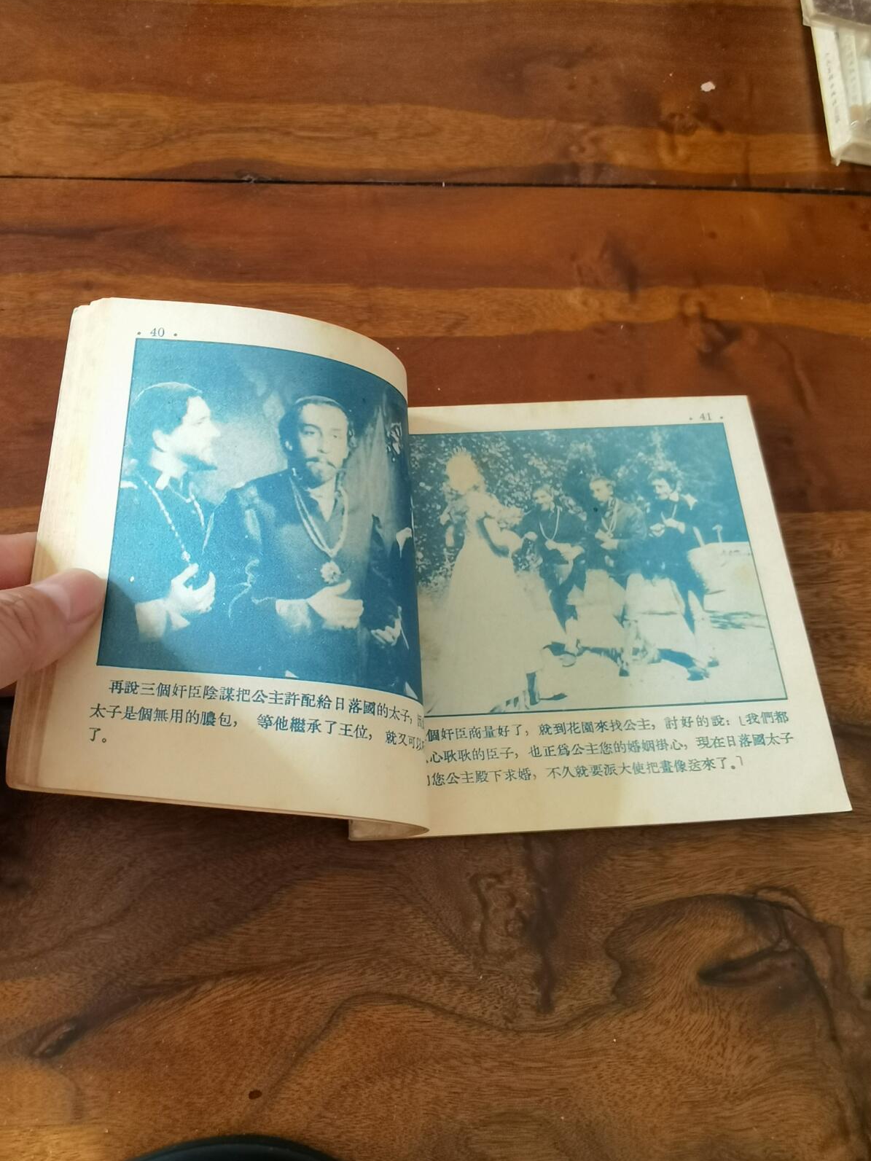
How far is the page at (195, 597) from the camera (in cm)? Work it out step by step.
Endpoints: (222, 307), (222, 809)
Real size ≈ 13.0 cm
Size in the image = 809 - 307 = 502 px
Focal length ≈ 1020 px
Distance = focal length · real size / size in the image = 1020 · 13.0 / 502 = 26.4 cm
